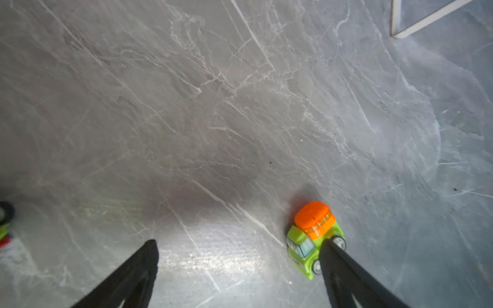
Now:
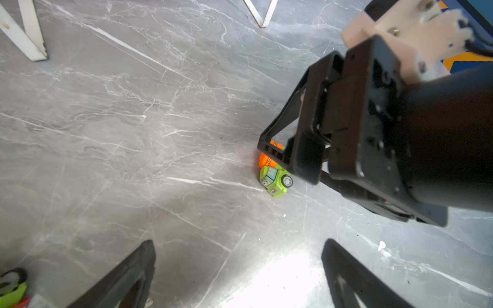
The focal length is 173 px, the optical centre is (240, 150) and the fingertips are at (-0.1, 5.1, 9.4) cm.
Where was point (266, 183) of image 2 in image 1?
[292, 247]
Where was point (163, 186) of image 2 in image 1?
[184, 188]
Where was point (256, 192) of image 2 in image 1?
[275, 244]
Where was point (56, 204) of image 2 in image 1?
[66, 151]
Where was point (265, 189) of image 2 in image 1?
[286, 246]
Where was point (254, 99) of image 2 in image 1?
[331, 132]
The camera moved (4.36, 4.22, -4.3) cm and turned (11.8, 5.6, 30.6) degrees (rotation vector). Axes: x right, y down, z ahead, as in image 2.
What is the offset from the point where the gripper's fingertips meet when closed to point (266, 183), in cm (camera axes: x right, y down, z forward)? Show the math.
Same point in image 1: (292, 247)
Lens distortion: small
Without the rotation = (292, 247) rotated by (-11.8, -5.6, -30.6) degrees = (335, 252)
Parallax in x = 335 − 266 = 69 px
Pixels from centre = 335 − 240 = 95 px
Depth = (focal length × move right − pixels from centre × move ahead) ÷ parallax = (173 × 4.36 − 95 × (-4.3)) ÷ 69 = (754.28 − (-408.5)) ÷ 69 = 1162.78 ÷ 69 = 16.9 cm
Right of the camera ≈ 2.5 cm
Down from the camera ≈ 3.0 cm
Offset = (right, down, depth) − fingertips = (2.5, 3.0, 16.9) − (-0.1, 5.1, 9.4) = (2.6, -2.1, 7.5) cm
Is that point where the fingertips would close? no
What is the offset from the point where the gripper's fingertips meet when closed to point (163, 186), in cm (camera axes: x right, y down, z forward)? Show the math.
Same point in image 1: (184, 188)
Lens distortion: small
Without the rotation = (184, 188) rotated by (-11.8, -5.6, -30.6) degrees = (201, 260)
Parallax in y = 260 − 186 = 74 px
Pixels from centre = 260 − 150 = 110 px
Depth = (focal length × move down − pixels from centre × move ahead) ÷ parallax = (173 × 4.22 − 110 × (-4.3)) ÷ 74 = (730.06 − (-473)) ÷ 74 = 1203.06 ÷ 74 = 16.3 cm
Right of the camera ≈ -7.2 cm
Down from the camera ≈ 3.1 cm
Offset = (right, down, depth) − fingertips = (-7.2, 3.1, 16.3) − (-0.1, 5.1, 9.4) = (-7.1, -2.0, 6.9) cm
Is that point where the fingertips would close? no
